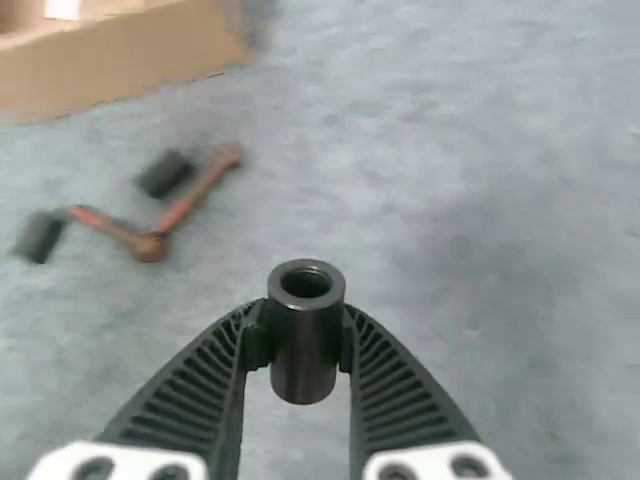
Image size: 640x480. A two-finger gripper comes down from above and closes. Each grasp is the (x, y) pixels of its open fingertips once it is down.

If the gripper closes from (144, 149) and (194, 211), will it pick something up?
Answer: No

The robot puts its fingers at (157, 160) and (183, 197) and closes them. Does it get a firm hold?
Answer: Yes

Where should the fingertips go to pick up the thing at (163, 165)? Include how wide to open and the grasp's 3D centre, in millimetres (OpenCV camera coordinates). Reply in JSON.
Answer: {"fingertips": [[154, 159], [185, 200]], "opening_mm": 40, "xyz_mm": [-106, -41, 300]}

